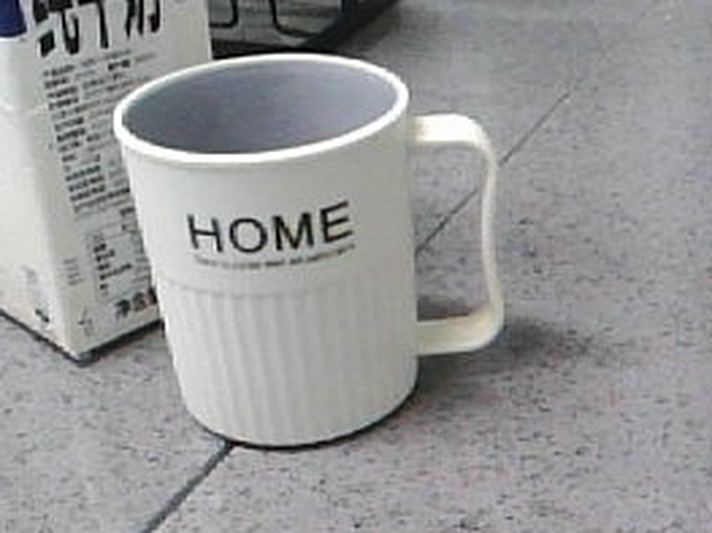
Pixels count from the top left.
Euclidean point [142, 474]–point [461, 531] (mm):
100
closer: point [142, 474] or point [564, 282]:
point [142, 474]
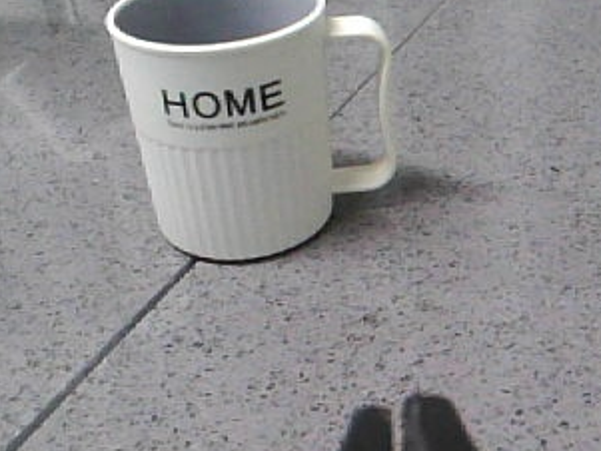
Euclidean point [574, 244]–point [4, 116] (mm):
310
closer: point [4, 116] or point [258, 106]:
point [258, 106]
